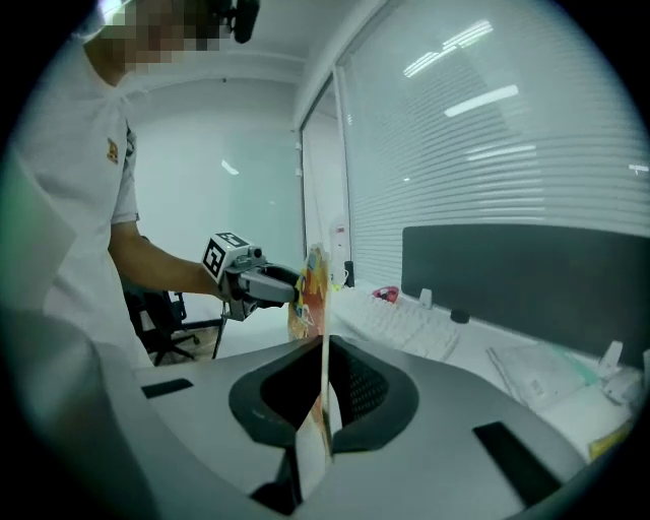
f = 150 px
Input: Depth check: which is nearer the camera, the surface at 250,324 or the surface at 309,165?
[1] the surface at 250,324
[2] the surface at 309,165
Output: 1
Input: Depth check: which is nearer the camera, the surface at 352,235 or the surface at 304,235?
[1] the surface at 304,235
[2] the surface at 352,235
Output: 2
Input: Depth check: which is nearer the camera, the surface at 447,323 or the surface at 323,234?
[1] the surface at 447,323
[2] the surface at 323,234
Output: 1
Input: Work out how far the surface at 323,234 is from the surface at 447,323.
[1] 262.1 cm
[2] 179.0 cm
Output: 2
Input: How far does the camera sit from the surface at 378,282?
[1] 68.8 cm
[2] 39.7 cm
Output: 1
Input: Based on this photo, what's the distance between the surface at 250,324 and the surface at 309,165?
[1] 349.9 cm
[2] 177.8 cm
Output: 2
